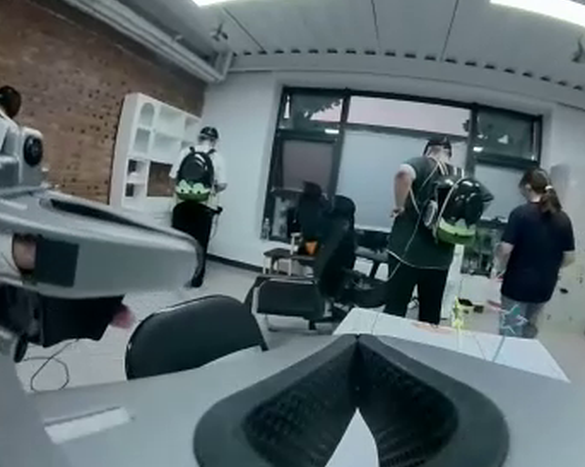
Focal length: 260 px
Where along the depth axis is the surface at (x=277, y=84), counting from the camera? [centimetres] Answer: about 322.6 centimetres
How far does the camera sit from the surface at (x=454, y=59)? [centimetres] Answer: about 209.1 centimetres
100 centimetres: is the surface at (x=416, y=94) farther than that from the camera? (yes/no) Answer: yes
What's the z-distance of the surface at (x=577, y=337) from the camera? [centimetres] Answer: about 158.2 centimetres
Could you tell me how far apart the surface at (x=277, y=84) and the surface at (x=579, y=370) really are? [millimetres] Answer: about 4536 millimetres
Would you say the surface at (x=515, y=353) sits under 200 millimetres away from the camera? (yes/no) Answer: no
